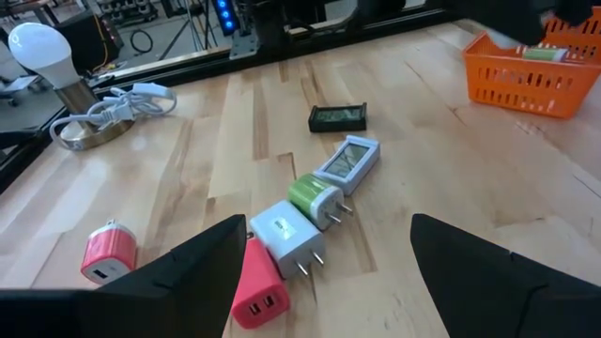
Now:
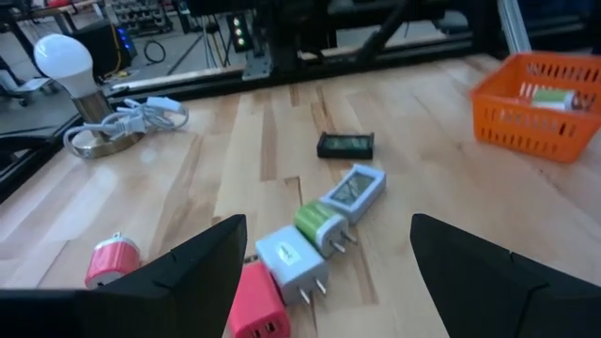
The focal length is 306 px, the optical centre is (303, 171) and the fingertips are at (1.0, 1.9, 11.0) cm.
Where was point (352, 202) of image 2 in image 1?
[346, 174]
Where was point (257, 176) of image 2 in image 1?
[250, 156]
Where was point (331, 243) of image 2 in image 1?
[326, 215]
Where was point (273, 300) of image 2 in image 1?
[270, 275]
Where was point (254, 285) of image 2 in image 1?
[250, 261]
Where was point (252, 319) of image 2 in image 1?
[249, 294]
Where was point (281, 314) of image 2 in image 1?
[279, 288]
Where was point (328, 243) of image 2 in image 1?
[323, 215]
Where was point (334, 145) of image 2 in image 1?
[326, 117]
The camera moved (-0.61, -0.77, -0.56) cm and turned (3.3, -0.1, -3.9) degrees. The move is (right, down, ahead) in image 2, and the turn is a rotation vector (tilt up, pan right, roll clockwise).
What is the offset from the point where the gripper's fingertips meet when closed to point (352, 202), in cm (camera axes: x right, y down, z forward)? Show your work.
Same point in image 1: (346, 174)
Lens distortion: small
Corrected for the turn = (346, 174) rotated by (-3.3, 0.1, 3.9) degrees = (346, 195)
Parallax in y = 195 - 202 = -7 px, too small to triangulate
Estimated depth ≈ 26.4 cm
Right of the camera = (x - centre x) * depth / focal length = (352 - 303) * 26.4 / 306 = 4.2 cm
Down from the camera = (y - centre y) * depth / focal length = (202 - 171) * 26.4 / 306 = 2.7 cm
From the fingertips = (right, down, depth) - fingertips = (4.2, 2.7, 26.4) - (1.0, 1.9, 11.0) = (3.2, 0.8, 15.4) cm
Between the fingers? no
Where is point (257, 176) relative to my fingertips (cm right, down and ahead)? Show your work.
Same point in image 1: (250, 156)
Lens distortion: small
Corrected for the turn = (250, 156) rotated by (-3.3, 0.1, 3.9) degrees = (251, 170)
Parallax in x = 251 - 257 = -6 px, too small to triangulate
Estimated depth ≈ 33.7 cm
Right of the camera = (x - centre x) * depth / focal length = (257 - 303) * 33.7 / 306 = -5.1 cm
Down from the camera = (y - centre y) * depth / focal length = (176 - 171) * 33.7 / 306 = 0.6 cm
From the fingertips = (right, down, depth) - fingertips = (-5.1, 0.6, 33.7) - (1.0, 1.9, 11.0) = (-6.1, -1.3, 22.7) cm
Between the fingers? no
